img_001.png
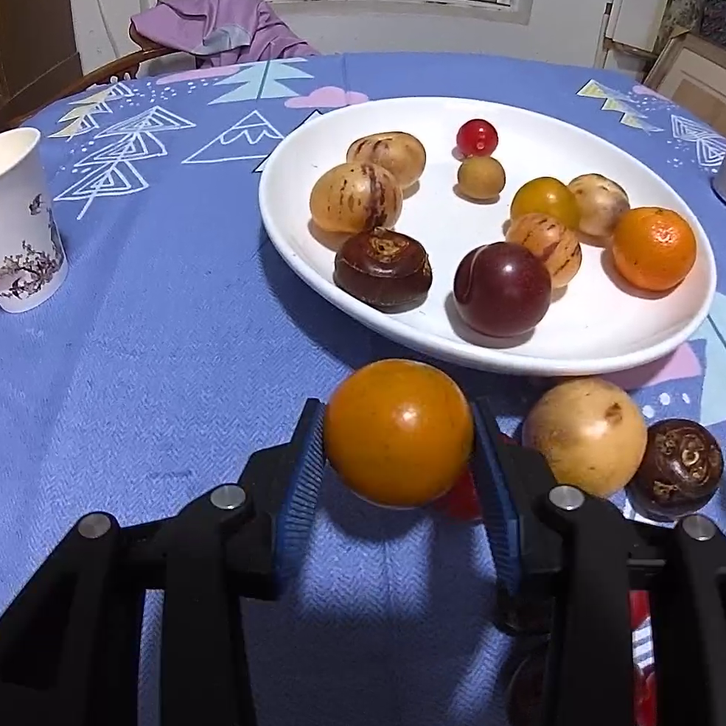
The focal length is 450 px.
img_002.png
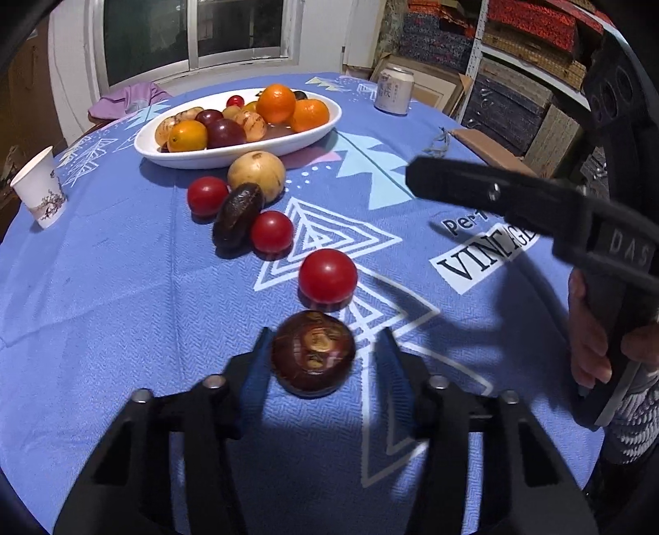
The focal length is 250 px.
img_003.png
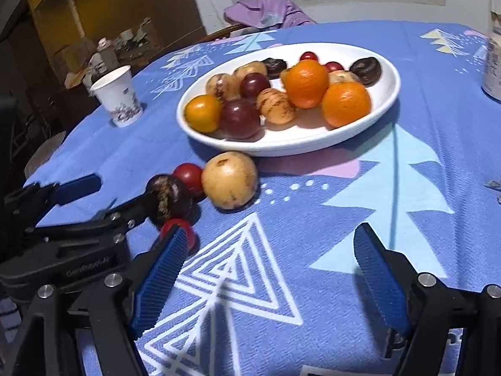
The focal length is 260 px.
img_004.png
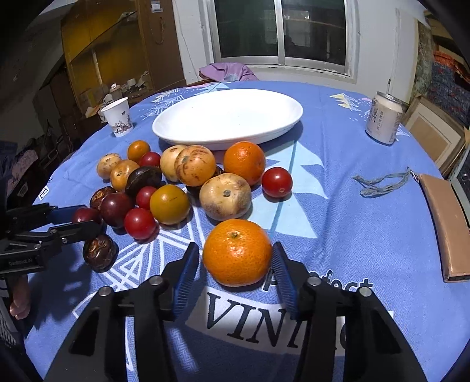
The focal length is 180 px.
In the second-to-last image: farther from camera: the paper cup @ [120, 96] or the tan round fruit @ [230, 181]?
the paper cup
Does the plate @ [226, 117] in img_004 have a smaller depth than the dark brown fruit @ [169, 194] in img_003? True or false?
false
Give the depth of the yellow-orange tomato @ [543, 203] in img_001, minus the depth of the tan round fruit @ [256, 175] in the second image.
52 mm
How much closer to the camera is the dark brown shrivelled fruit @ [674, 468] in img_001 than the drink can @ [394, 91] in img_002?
212 mm
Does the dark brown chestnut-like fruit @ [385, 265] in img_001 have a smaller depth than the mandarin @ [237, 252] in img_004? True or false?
false
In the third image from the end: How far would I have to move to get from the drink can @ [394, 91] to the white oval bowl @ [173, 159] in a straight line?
377 mm
